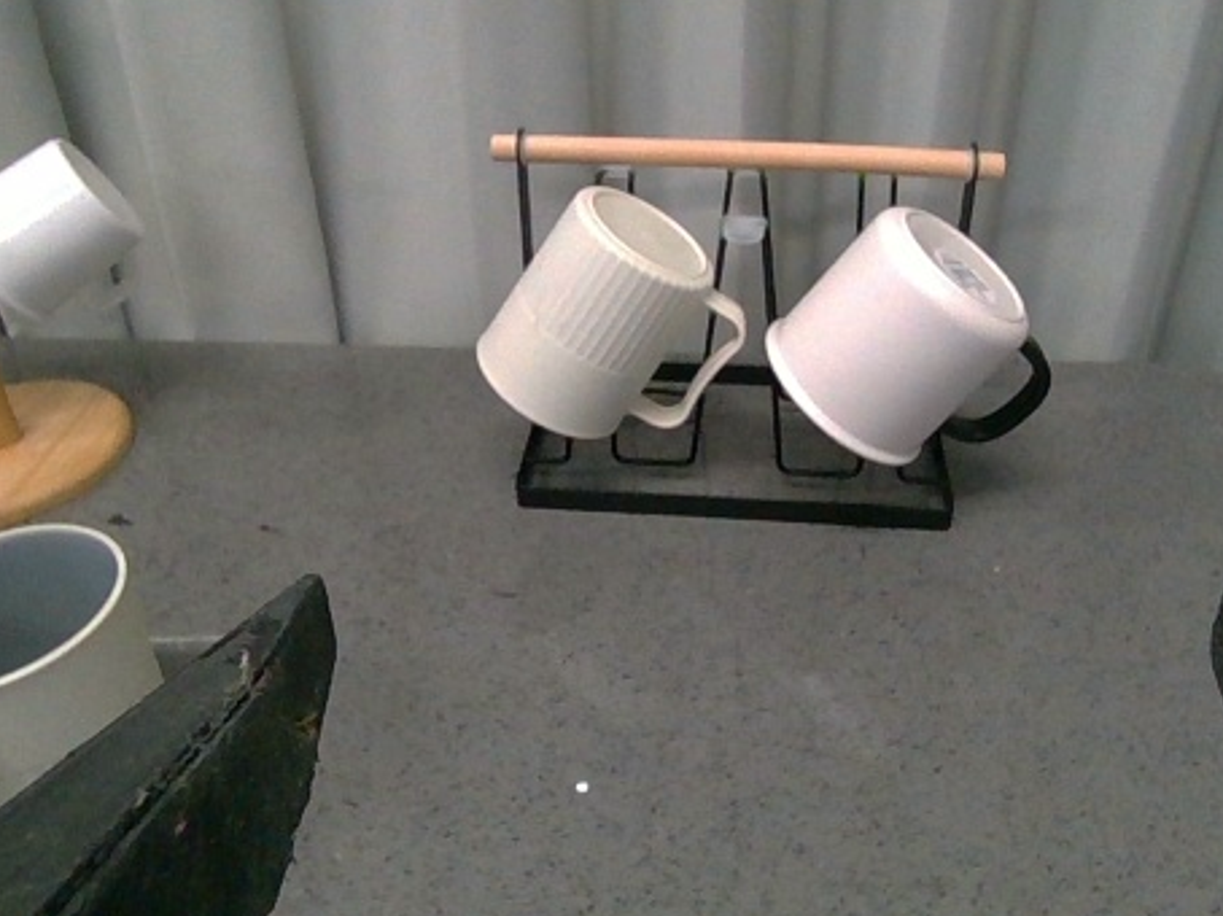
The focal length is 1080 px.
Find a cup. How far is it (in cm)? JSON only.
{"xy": [618, 281], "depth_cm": 48.6}
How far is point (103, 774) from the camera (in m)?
0.07
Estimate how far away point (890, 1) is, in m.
0.62
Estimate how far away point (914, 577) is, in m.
0.52
